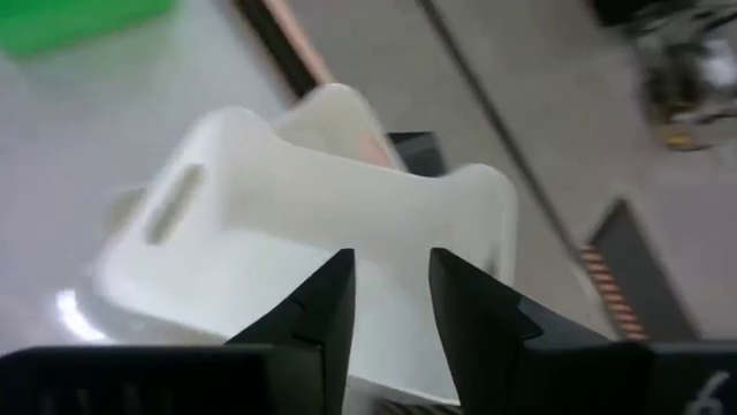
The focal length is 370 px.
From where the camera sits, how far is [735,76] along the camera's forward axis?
7.676ft

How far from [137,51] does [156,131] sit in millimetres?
68

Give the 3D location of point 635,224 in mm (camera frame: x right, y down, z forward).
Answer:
(1438, 95, 1983)

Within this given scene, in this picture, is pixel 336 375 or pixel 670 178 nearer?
pixel 336 375

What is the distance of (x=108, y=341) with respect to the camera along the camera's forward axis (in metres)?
0.27

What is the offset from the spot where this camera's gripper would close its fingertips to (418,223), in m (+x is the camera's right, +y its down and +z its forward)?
(0.029, -0.006, 0.178)

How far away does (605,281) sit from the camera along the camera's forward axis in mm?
1814

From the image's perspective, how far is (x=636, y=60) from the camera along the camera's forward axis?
7.224 ft

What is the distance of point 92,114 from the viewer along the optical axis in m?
0.28

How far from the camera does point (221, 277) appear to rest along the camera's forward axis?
0.28m

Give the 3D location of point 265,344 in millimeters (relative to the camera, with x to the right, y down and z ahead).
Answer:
(-15, 21, 56)

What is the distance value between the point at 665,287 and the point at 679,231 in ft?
1.27

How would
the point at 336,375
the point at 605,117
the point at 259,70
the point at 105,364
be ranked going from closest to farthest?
the point at 105,364 → the point at 336,375 → the point at 259,70 → the point at 605,117

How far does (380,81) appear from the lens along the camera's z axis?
141.5cm

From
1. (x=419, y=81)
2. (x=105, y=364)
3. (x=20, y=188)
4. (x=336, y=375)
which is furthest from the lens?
(x=419, y=81)

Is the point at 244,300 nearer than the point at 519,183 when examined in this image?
Yes

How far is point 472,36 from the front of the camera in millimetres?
1661

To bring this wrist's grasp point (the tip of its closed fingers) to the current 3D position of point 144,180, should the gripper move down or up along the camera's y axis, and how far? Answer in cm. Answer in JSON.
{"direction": "up", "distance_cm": 3.9}

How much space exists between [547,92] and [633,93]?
74.6 centimetres

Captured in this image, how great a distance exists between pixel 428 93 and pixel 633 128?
1404 mm

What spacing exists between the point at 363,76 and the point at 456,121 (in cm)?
43.9

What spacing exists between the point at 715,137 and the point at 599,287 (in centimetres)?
158.6

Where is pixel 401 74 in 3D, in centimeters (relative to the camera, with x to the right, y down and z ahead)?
(13.5, -51.7, 146.3)

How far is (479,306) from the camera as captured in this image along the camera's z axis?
7.2cm

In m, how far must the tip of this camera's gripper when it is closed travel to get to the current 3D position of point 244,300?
0.21

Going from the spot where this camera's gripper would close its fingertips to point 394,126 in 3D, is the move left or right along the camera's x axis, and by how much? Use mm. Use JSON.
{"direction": "right", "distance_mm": 94}
